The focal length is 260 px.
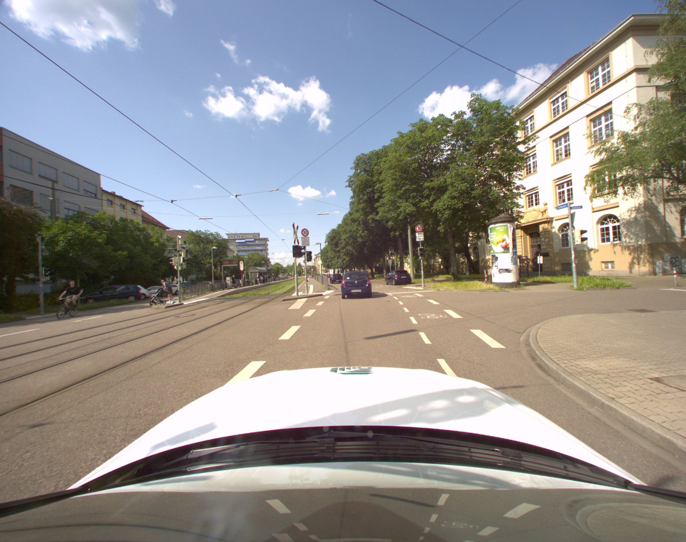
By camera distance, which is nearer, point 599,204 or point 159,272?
point 599,204

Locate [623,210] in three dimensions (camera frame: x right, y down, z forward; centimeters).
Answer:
(2081, -437, 1938)

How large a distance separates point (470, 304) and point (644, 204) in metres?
18.9

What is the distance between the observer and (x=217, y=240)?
196 feet

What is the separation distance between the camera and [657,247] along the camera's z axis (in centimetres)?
1812

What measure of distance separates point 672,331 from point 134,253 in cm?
3841

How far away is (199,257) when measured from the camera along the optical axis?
57086 mm

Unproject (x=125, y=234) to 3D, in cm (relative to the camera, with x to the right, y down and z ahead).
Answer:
(-2867, -444, 3315)

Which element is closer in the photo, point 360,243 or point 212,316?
point 212,316

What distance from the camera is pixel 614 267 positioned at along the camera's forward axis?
2023 cm

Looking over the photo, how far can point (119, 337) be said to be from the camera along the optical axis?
6963 millimetres

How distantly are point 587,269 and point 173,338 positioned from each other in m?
29.5

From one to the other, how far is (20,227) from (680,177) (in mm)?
44828

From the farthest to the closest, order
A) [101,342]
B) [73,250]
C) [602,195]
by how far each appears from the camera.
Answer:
[602,195]
[73,250]
[101,342]

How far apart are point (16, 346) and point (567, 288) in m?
21.4

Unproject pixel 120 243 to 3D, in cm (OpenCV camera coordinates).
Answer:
(-2479, -279, 2797)

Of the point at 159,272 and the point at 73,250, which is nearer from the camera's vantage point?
the point at 73,250

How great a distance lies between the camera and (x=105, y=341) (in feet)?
21.4

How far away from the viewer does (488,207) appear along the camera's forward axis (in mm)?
18565

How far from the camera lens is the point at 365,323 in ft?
25.1

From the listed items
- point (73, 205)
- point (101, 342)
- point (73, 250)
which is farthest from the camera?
point (73, 205)

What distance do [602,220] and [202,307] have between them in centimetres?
3522

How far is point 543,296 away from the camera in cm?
1157
